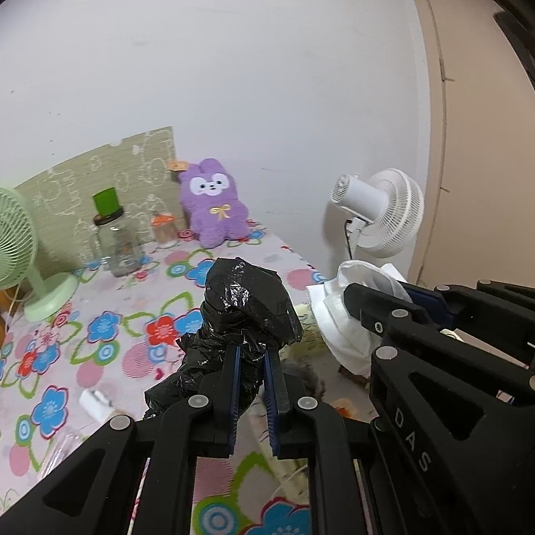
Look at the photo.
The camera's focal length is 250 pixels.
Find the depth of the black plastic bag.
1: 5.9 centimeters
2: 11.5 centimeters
2: 11.5 centimeters

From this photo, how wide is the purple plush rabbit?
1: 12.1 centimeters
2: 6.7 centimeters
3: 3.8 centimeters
1: 12.1 centimeters

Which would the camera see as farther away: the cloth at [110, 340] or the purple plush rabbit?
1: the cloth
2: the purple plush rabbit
2: the purple plush rabbit

